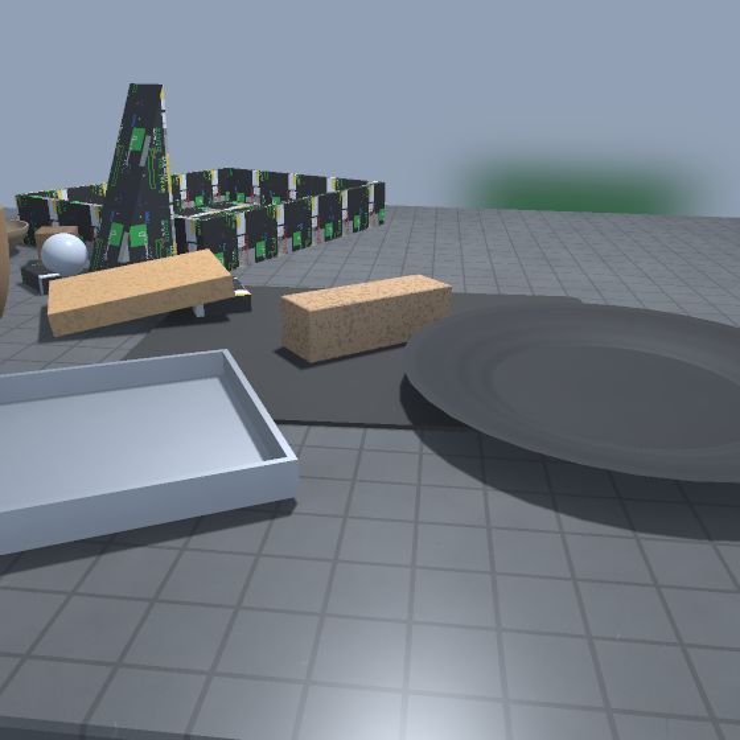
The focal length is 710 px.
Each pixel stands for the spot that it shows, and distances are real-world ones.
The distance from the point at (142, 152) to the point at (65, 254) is 11.7 centimetres.
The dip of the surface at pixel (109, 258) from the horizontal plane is 68 degrees.
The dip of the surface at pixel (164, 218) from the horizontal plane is 90 degrees.
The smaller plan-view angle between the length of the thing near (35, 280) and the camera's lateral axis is 47 degrees.
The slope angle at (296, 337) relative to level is 90 degrees.
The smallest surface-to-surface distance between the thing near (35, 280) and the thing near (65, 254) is 0.5 centimetres.
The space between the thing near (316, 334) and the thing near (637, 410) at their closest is 1.1 centimetres.
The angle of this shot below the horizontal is 22 degrees.
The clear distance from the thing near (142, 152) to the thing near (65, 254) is 1.5 centimetres.
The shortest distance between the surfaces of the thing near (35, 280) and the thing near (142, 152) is 2.6 centimetres.
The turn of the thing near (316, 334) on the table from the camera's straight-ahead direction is 55 degrees.
